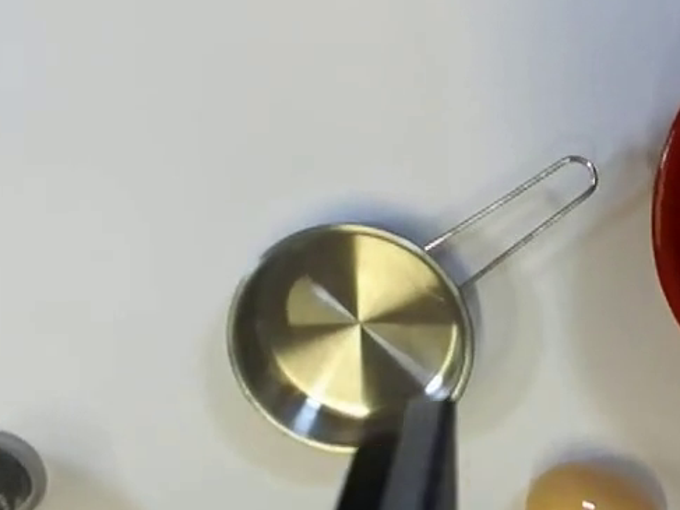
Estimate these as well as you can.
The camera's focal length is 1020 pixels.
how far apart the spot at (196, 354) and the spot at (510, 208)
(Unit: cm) The spot at (196, 354) and the spot at (510, 208) sit about 15.5 centimeters from each other.
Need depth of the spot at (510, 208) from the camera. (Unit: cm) The spot at (510, 208) is at a depth of 42.4 centimeters.
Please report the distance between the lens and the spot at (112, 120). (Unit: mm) The spot at (112, 120) sits 448 millimeters from the camera.
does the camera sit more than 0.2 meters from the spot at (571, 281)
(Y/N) Y.
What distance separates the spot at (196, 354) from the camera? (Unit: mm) In this image, the depth of the spot at (196, 354) is roughly 473 millimeters.
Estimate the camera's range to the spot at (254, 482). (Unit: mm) In camera coordinates, the spot at (254, 482) has a depth of 486 millimeters.
